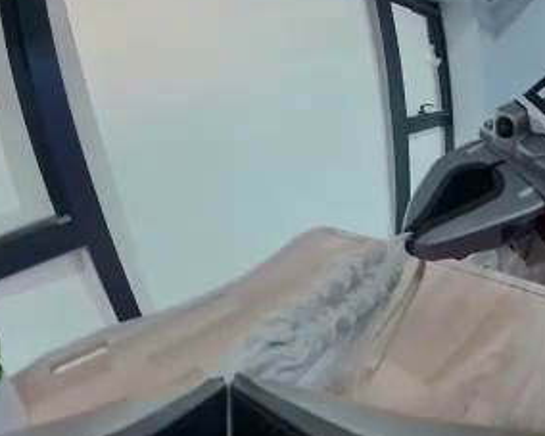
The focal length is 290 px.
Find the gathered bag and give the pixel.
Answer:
(332, 314)

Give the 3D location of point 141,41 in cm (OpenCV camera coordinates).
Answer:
(-36.4, -52.4, 72.2)

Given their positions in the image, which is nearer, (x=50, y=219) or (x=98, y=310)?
(x=50, y=219)

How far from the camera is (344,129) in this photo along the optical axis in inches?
52.15

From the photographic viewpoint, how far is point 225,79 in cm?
91.8

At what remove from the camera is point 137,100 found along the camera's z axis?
2.465 feet

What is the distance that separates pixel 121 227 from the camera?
78.2 centimetres

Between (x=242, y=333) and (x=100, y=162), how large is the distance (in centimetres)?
61.4

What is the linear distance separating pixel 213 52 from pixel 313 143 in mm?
542

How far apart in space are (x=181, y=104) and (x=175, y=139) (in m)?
0.11

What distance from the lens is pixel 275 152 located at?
43.09 inches

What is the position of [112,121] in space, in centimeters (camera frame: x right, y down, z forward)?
(-44.0, -27.8, 71.8)

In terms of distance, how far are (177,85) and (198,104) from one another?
0.09 m

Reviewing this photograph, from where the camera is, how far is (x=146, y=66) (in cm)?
74.9

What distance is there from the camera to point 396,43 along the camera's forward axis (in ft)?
4.69

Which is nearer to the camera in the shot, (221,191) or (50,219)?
(50,219)

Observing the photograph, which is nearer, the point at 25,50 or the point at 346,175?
the point at 25,50

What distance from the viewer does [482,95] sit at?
70.96 inches
